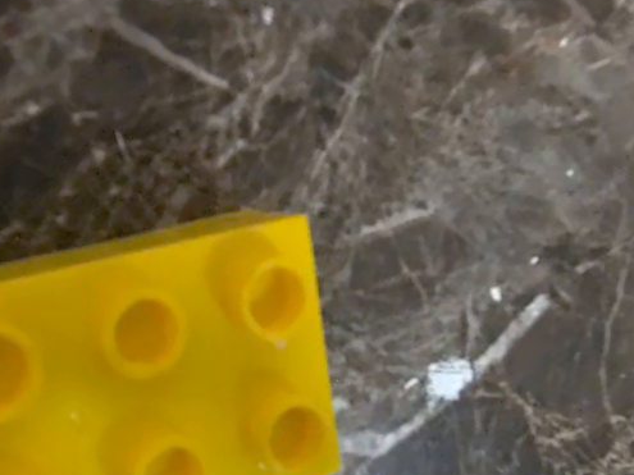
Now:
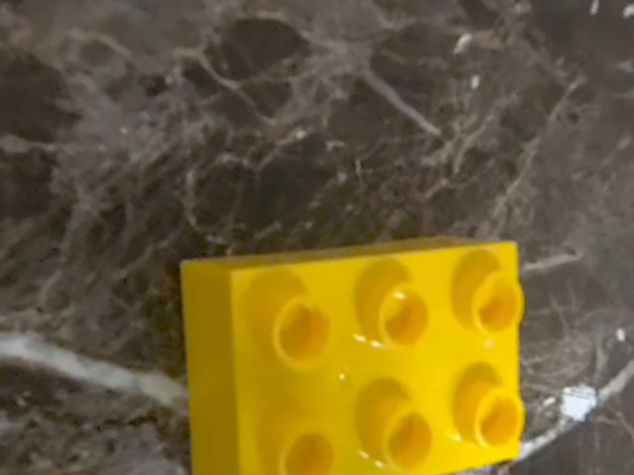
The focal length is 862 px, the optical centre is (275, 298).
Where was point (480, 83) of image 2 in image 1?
[276, 17]
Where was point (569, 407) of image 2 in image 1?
[438, 386]
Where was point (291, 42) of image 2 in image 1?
out of view
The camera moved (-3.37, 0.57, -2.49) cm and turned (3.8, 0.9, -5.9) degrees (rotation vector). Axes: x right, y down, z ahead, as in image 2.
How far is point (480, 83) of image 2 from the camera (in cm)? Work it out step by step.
Match in image 1: (276, 17)
Lens distortion: small, but non-square pixels can throw off triangulation
Depth ≈ 14.8 cm
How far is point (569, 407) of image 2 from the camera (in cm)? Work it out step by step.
Match in image 1: (438, 386)
Lens distortion: small
With the camera's turn undone = (438, 386) rotated by (-3.8, -0.9, 5.9) degrees = (413, 460)
Parallax in x = 413 - 569 = -156 px
Pixels from centre = 413 - 275 = 138 px
Depth = (focal length · move right - pixels from centre · move ahead) / parallax = (862 · (-3.37) - 138 · (-2.49)) / (-156) = (-2904.94 - (-343.62)) / (-156) = -2561.32 / (-156) = 16.4 cm
